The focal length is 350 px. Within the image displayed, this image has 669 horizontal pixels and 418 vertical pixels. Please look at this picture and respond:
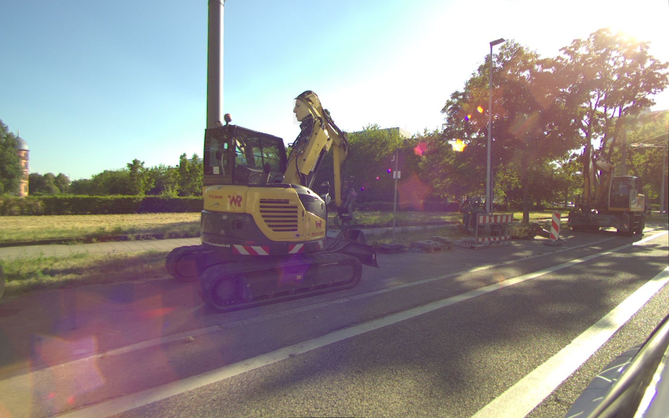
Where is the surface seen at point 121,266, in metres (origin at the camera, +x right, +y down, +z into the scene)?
(-4.07, 1.17, 6.76)

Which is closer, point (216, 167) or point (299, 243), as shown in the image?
point (299, 243)

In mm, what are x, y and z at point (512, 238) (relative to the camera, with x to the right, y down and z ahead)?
(6886, 1219, 13034)

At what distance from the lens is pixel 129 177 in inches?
2174

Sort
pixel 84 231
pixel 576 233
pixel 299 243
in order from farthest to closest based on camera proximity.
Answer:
pixel 576 233
pixel 84 231
pixel 299 243

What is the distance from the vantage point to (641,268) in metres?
8.79

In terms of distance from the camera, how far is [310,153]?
6.50m

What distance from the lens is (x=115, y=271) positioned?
6498mm

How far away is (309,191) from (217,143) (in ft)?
6.00

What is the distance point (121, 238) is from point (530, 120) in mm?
18087

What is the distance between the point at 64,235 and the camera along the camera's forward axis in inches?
372

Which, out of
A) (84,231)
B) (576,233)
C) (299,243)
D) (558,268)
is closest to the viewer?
(299,243)

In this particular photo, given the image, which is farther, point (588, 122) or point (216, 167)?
point (588, 122)

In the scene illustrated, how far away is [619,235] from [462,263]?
593 inches

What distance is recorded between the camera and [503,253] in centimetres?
1054

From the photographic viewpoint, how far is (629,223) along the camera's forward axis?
59.5 feet

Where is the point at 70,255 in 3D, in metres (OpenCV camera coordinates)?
(-5.55, 1.03, 7.40)

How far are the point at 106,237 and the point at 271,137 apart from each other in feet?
22.6

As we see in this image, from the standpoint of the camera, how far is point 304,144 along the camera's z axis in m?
6.53

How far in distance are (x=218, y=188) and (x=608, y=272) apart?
8887mm

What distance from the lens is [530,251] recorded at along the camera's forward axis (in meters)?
11.3

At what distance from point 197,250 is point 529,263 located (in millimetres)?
8354

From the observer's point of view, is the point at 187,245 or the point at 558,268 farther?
the point at 558,268
